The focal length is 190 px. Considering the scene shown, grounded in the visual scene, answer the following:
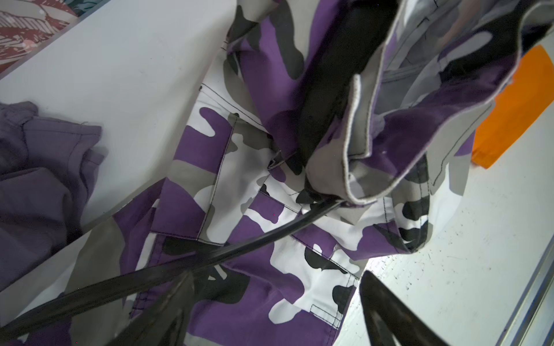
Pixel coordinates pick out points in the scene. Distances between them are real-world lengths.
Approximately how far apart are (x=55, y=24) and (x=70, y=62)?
9.5cm

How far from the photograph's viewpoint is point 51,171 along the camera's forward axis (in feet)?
0.772

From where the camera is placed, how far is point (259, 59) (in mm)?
147

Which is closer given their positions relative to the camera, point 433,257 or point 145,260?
point 145,260

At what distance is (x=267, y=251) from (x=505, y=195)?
0.338 m

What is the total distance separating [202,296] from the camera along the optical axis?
221 mm

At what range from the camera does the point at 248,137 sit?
0.244m

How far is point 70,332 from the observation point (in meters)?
0.175

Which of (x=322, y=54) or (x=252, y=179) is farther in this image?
(x=252, y=179)

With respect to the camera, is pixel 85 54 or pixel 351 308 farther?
pixel 85 54

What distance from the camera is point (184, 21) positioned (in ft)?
1.028

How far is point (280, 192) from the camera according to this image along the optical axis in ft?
0.851

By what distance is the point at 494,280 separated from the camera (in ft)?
0.808

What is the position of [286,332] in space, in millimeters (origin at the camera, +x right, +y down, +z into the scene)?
(12, 168, 214)

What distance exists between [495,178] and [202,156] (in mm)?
397

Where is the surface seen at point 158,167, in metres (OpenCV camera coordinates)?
(-0.159, -0.003, 0.263)

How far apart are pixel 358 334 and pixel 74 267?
1.013 feet
